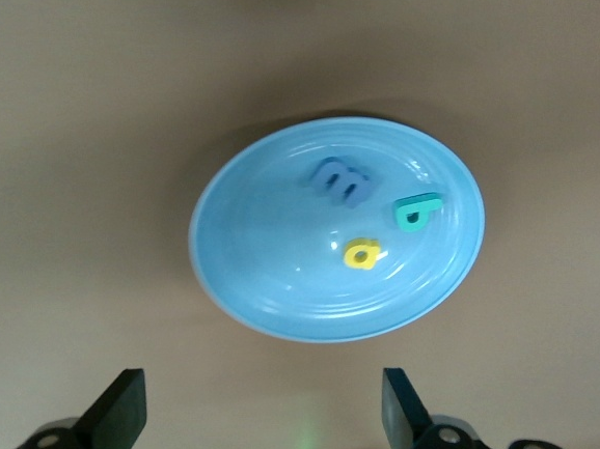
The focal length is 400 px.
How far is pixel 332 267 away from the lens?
1.025 ft

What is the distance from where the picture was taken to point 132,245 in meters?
0.300

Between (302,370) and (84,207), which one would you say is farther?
(302,370)

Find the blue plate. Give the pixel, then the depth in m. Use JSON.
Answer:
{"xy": [267, 252], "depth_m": 0.301}

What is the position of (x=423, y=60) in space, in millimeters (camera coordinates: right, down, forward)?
(70, -93, 228)

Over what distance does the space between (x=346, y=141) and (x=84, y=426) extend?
19.6cm

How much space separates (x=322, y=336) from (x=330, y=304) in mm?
29

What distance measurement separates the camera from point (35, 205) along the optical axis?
274mm

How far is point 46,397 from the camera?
420 mm

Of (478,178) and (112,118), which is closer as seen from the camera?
(112,118)

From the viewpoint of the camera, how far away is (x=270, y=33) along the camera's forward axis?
0.216 m

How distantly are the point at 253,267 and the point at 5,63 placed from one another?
19.7cm

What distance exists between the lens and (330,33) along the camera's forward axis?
218mm

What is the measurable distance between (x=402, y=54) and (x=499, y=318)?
26.6 cm

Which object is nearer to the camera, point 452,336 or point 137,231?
point 137,231

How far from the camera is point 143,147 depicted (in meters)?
0.252

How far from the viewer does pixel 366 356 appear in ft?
1.305

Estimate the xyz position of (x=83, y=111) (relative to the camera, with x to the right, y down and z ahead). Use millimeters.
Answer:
(-130, -68, 236)
